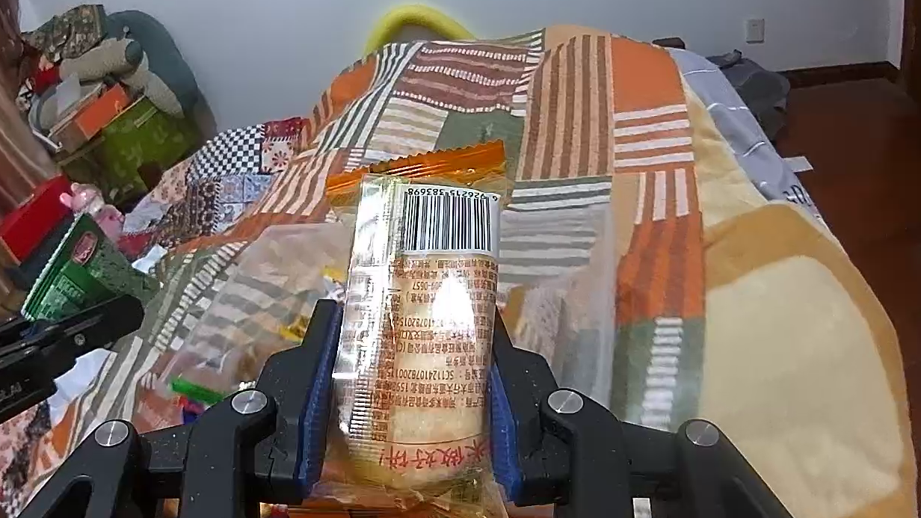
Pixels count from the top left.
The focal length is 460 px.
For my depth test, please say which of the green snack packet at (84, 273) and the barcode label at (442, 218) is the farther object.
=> the green snack packet
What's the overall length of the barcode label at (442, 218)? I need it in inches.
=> 0.9in
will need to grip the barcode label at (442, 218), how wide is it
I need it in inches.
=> 0.6in
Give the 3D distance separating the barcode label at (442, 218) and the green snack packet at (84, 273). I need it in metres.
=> 0.169m
